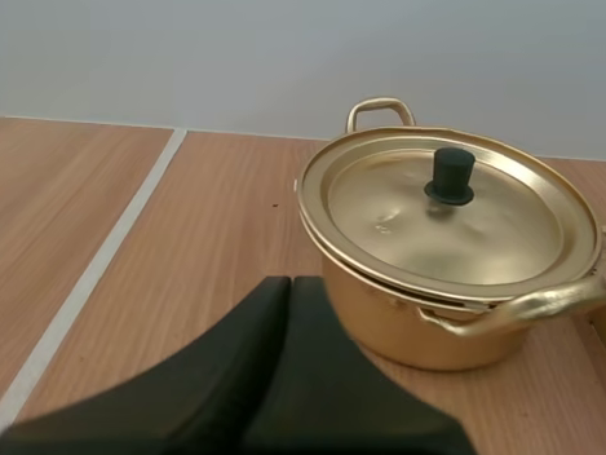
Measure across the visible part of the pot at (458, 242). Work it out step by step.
Real size ≈ 18.8 cm
Opposite edges: (376, 98), (512, 351)
Size in the image = √((512 − 376)² + (351 − 98)²) = 287 px
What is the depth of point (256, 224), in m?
0.38
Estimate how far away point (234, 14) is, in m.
0.44
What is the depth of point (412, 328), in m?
0.25
